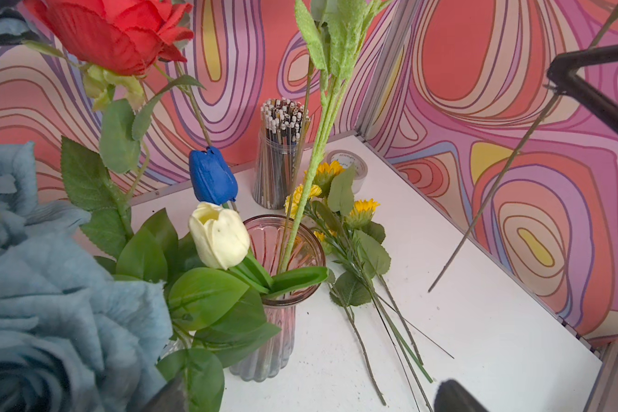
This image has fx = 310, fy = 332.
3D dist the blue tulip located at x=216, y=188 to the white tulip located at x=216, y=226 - 2.3 in
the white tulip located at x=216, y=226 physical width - 1.2 in
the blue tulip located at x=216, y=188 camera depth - 9.1 in
